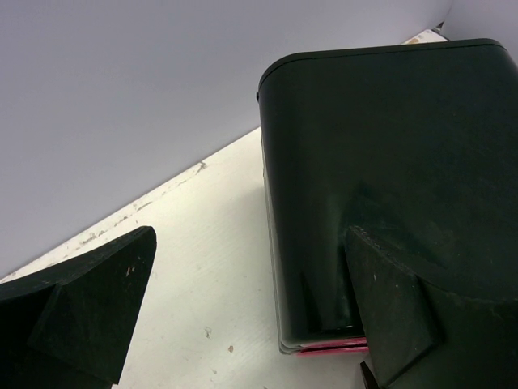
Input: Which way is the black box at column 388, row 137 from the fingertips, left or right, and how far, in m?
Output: Right: 0.078 meters.
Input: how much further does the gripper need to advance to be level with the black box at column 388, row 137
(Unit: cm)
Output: 5.8 centimeters.
